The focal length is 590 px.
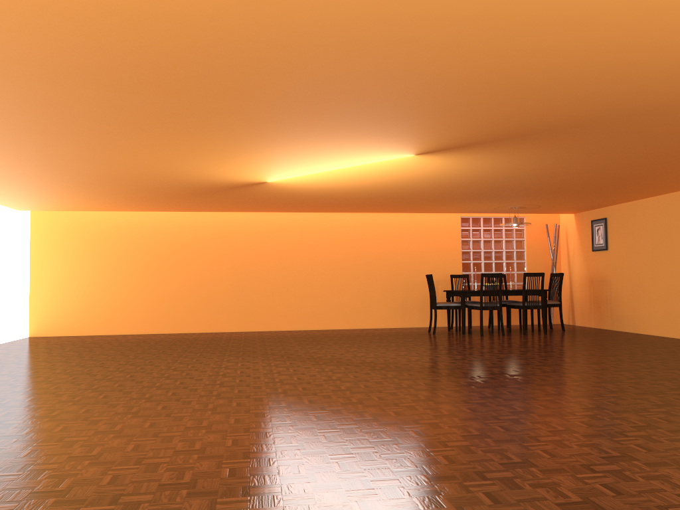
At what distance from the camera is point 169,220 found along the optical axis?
856cm

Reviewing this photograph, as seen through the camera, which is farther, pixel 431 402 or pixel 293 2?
pixel 431 402

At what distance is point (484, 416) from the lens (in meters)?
3.06

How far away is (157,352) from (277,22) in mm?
4569

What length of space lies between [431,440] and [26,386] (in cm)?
302

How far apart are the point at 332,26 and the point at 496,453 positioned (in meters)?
1.84

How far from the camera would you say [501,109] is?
3.48 metres

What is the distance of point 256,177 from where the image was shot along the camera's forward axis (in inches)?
221

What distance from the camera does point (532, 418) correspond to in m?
2.99

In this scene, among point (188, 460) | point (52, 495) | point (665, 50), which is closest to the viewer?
point (52, 495)

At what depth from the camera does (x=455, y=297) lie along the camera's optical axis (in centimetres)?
861

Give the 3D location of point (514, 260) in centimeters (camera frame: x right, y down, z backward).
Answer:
(277, 9, -935)

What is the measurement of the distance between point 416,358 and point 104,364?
2.80m

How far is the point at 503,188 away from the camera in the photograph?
6.51 meters

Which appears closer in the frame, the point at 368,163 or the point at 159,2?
the point at 159,2

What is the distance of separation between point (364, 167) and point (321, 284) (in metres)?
3.91

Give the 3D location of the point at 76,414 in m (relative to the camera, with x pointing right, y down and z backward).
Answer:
(-1.44, 0.87, -3.22)

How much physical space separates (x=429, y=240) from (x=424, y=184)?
3.10 m

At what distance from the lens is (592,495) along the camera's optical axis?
192 cm

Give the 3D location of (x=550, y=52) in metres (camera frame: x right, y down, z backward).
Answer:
(0.94, -0.90, -2.63)

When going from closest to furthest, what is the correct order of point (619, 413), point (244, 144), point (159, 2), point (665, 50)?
point (159, 2) < point (665, 50) < point (619, 413) < point (244, 144)

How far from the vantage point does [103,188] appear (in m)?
6.12
